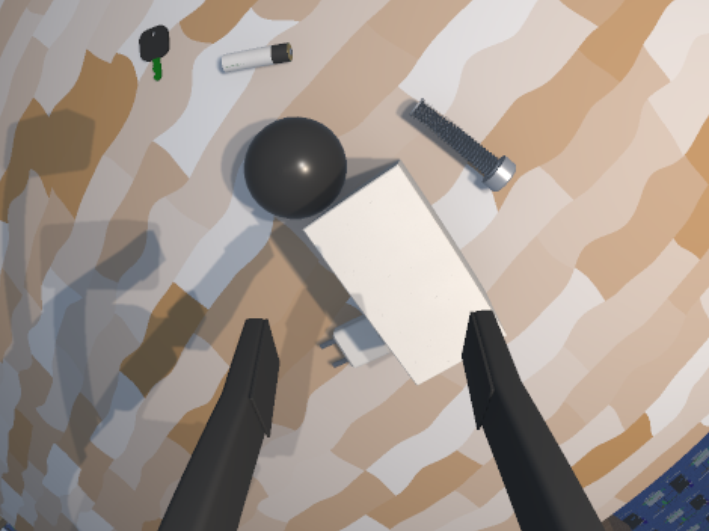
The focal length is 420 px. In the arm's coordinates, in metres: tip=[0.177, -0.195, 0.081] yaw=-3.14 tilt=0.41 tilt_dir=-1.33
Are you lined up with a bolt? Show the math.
Bolt: at (468, 147)
Going straight down, the gripper lands at: (386, 254)
Gap right in the image: about 0.052 m
Gap up in the image: about 0.057 m
Image right, in the arm's axes = (cos(yaw), sin(yaw)) = (cos(-3.14), sin(-3.14)) = (-1.000, -0.002)
Image up, in the arm's axes = (-sin(yaw), cos(yaw)) = (0.002, -1.000)
Move = gap right * image right + gap up * image up = 0.052 * (-1.000, -0.002) + 0.057 * (0.002, -1.000) = (-0.052, -0.057) m
Goal = tip + move = (0.177, -0.195) + (-0.052, -0.057) = (0.125, -0.252) m
Length of the move = sqrt((-0.052)^2 + (-0.057)^2) = 0.077 m
Lined up (within 0.02 m)? 0.077 >= 0.02, so no
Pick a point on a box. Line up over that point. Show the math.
Box: at (402, 270)
Going straight down, the gripper lands at: (386, 254)
Gap right in the image: about 0.008 m
Gap up in the image: about -0.009 m
Image right, in the arm's axes = (cos(yaw), sin(yaw)) = (cos(-3.14), sin(-3.14)) = (-1.000, -0.002)
Image up, in the arm's axes = (-sin(yaw), cos(yaw)) = (0.002, -1.000)
Move = gap right * image right + gap up * image up = 0.008 * (-1.000, -0.002) + (-0.009) * (0.002, -1.000) = (-0.008, 0.009) m
Goal = tip + move = (0.177, -0.195) + (-0.008, 0.009) = (0.169, -0.186) m
Length of the move = sqrt((-0.008)^2 + 0.009^2) = 0.012 m
Lined up before moving (within 0.02 m)? 0.012 < 0.02, so yes
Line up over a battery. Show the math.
Battery: at (257, 58)
Going straight down, the gripper lands at: (386, 254)
Gap right in the image: about -0.090 m
Gap up in the image: about 0.125 m
Image right, in the arm's axes = (cos(yaw), sin(yaw)) = (cos(-3.14), sin(-3.14)) = (-1.000, -0.002)
Image up, in the arm's axes = (-sin(yaw), cos(yaw)) = (0.002, -1.000)
Move = gap right * image right + gap up * image up = -0.090 * (-1.000, -0.002) + 0.125 * (0.002, -1.000) = (0.090, -0.125) m
Goal = tip + move = (0.177, -0.195) + (0.090, -0.125) = (0.267, -0.320) m
Length of the move = sqrt(0.090^2 + (-0.125)^2) = 0.154 m
Lined up before moving (within 0.02 m)? 0.154 >= 0.02, so no
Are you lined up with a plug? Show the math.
Plug: at (358, 343)
Going straight down, the gripper lands at: (386, 254)
Gap right in the image: about -0.026 m
Gap up in the image: about -0.087 m
Image right, in the arm's axes = (cos(yaw), sin(yaw)) = (cos(-3.14), sin(-3.14)) = (-1.000, -0.002)
Image up, in the arm's axes = (-sin(yaw), cos(yaw)) = (0.002, -1.000)
Move = gap right * image right + gap up * image up = -0.026 * (-1.000, -0.002) + (-0.087) * (0.002, -1.000) = (0.026, 0.087) m
Goal = tip + move = (0.177, -0.195) + (0.026, 0.087) = (0.203, -0.108) m
Length of the move = sqrt(0.026^2 + 0.087^2) = 0.091 m
Lined up (within 0.02 m)? 0.091 >= 0.02, so no
